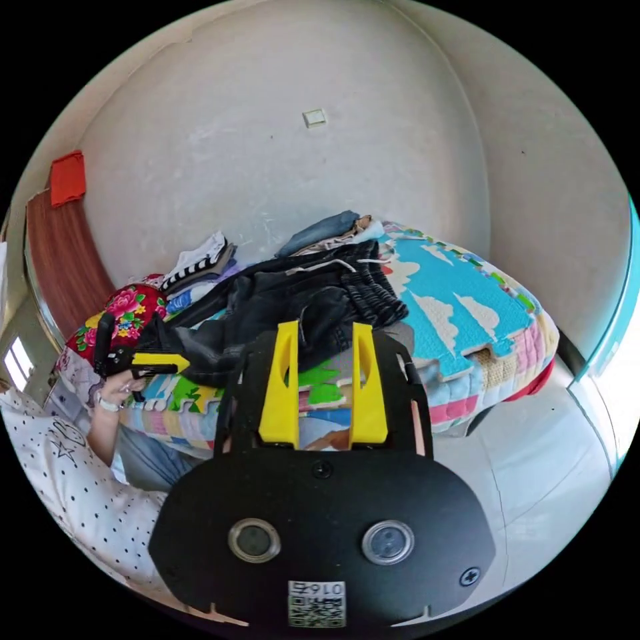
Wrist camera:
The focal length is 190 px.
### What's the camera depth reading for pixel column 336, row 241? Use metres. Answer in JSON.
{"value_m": 0.968}

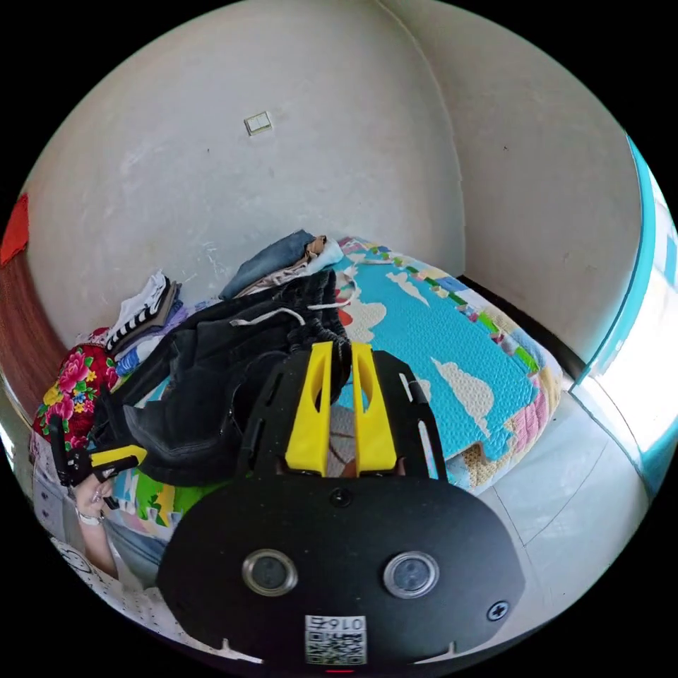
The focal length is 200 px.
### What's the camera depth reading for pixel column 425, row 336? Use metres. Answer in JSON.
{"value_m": 0.408}

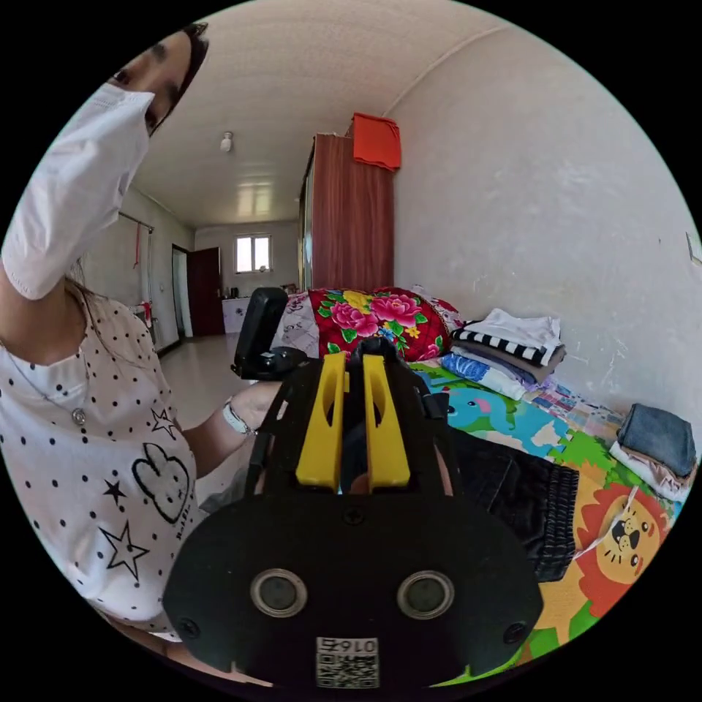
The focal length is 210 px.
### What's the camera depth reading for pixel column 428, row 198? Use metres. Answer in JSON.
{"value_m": 1.529}

